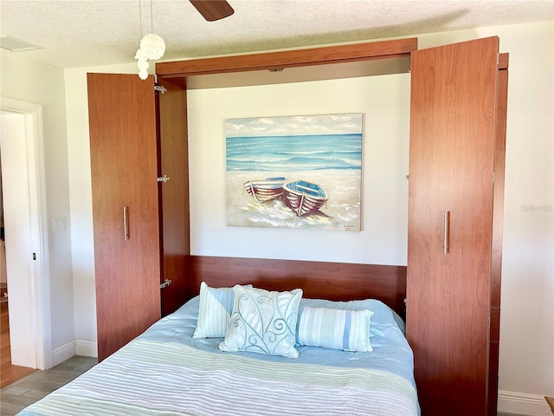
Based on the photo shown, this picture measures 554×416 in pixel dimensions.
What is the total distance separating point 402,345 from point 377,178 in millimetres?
1126

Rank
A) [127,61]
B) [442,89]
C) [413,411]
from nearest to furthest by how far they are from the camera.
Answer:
[413,411]
[442,89]
[127,61]

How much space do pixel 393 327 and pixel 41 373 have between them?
110 inches

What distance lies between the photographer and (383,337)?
84.0 inches

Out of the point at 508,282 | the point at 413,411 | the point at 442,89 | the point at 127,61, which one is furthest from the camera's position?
the point at 127,61

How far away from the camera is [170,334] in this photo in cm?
224

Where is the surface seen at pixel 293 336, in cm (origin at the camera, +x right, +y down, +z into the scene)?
(9, 71, 207)

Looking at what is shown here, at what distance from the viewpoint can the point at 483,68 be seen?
6.45 ft

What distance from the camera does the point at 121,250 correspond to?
2615 millimetres

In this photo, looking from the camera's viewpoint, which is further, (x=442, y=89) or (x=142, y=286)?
(x=142, y=286)

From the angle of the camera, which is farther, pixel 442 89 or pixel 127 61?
pixel 127 61

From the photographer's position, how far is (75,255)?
3318 mm

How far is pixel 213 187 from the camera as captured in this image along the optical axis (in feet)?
9.76

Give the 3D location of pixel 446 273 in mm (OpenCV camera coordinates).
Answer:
(953, 368, 2102)

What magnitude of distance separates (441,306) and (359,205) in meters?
0.85

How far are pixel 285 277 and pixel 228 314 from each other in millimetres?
674

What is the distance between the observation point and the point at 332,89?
2.68 meters

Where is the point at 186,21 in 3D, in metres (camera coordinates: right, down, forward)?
(-0.54, -1.12, 2.25)

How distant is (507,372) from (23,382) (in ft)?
11.6

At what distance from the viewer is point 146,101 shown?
99.0 inches

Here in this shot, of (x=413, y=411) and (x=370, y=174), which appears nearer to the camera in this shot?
(x=413, y=411)

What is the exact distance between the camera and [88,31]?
7.91 feet

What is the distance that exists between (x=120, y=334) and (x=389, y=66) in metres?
2.58
